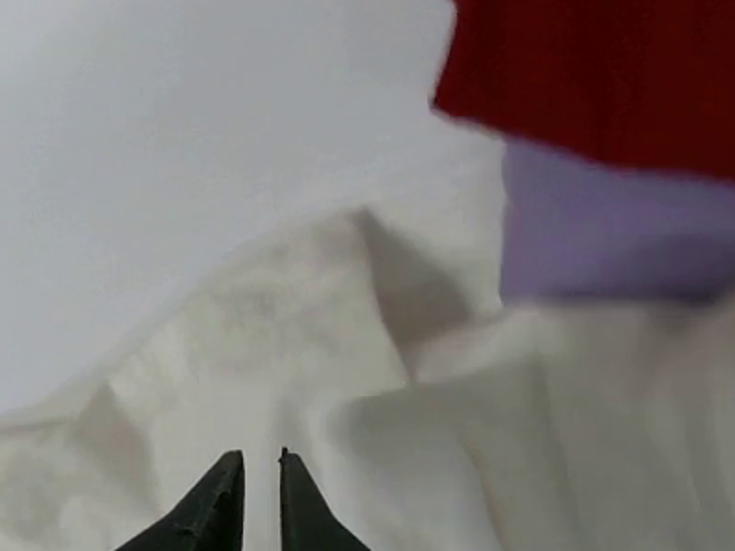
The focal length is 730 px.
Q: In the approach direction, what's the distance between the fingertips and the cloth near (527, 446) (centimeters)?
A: 1.8 centimetres
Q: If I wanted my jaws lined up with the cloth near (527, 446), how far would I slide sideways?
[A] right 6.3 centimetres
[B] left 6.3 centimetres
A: A
